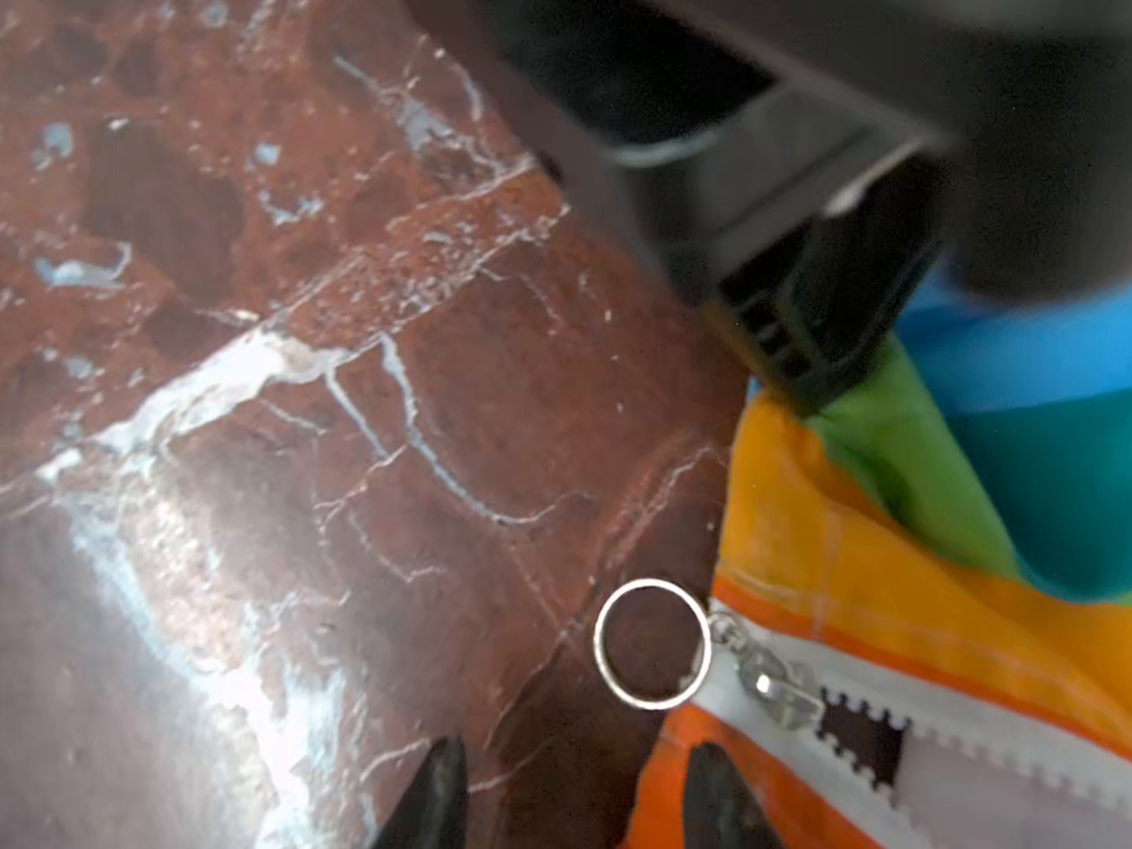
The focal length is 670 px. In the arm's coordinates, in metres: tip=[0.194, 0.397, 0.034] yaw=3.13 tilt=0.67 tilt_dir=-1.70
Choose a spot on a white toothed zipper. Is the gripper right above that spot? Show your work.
White toothed zipper: at (771, 675)
Spot straight below the gripper: (546, 725)
Gap right in the picture ≈ 0.039 m
Gap up in the picture ≈ 0.007 m
Picture right, in the arm's axes = (cos(yaw), sin(yaw)) = (cos(3.13), sin(3.13)) = (-1.000, 0.012)
Picture up, in the arm's axes = (-sin(yaw), cos(yaw)) = (-0.012, -1.000)
Move = gap right · picture right + gap up · picture up = 0.039 · (-1.000, 0.012) + 0.007 · (-0.012, -1.000) = (-0.039, -0.007) m
New position = tip + move = (0.194, 0.397) + (-0.039, -0.007) = (0.155, 0.390) m
Length of the move = √((-0.039)² + (-0.007)²) = 0.040 m
Lined up (within 0.02 m)? 0.040 ≥ 0.02, so no
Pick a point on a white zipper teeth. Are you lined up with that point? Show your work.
White zipper teeth: at (1079, 769)
Spot straight below the gripper: (546, 725)
Gap right in the picture ≈ 0.078 m
Gap up in the picture ≈ -0.002 m
Picture right, in the arm's axes = (cos(yaw), sin(yaw)) = (cos(3.13), sin(3.13)) = (-1.000, 0.012)
Picture up, in the arm's axes = (-sin(yaw), cos(yaw)) = (-0.012, -1.000)
Move = gap right · picture right + gap up · picture up = 0.078 · (-1.000, 0.012) + (-0.002) · (-0.012, -1.000) = (-0.078, 0.003) m
New position = tip + move = (0.194, 0.397) + (-0.078, 0.003) = (0.116, 0.400) m
Length of the move = √((-0.078)² + 0.003²) = 0.078 m
Lined up (within 0.02 m)? 0.078 ≥ 0.02, so no
